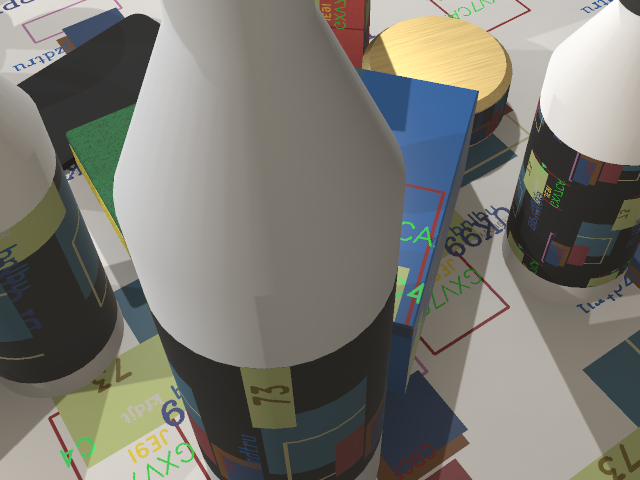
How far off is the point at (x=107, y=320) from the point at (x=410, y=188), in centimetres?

15.1

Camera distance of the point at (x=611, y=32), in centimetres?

30.1

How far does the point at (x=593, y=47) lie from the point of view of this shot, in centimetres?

30.8

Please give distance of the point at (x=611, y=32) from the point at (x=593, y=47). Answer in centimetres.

0.9

